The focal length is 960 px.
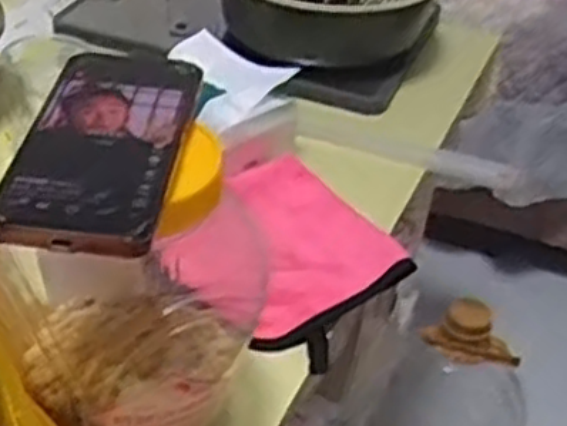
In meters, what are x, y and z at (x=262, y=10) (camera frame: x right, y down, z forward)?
(-0.021, -0.194, 0.939)

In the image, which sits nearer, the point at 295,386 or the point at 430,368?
the point at 295,386

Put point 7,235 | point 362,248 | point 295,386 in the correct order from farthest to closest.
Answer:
point 362,248 > point 295,386 > point 7,235

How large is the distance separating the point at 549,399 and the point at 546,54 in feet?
1.819

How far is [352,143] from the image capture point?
85.6 centimetres

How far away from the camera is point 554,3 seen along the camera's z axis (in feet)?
3.987

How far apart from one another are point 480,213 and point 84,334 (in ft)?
3.238

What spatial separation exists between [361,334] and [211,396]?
53.2cm

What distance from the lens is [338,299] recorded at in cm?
65.9

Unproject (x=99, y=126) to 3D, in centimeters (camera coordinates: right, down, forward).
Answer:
(-9.1, -4.3, 46.8)

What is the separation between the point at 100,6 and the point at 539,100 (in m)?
0.594

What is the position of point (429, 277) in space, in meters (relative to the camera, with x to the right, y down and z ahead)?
(0.234, 0.105, 1.580)

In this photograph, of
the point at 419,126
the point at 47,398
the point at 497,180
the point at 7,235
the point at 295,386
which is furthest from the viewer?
the point at 419,126

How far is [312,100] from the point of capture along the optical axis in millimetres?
907

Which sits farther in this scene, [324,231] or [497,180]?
[497,180]

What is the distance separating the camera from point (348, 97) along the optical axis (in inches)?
35.66

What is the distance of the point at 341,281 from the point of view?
2.195 feet

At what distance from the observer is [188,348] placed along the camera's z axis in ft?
1.936

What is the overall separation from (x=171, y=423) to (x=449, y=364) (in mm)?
474

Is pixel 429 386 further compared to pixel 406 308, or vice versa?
pixel 406 308

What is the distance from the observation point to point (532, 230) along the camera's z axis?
56.53 inches

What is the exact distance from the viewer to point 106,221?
0.408 meters

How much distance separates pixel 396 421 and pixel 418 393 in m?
0.038
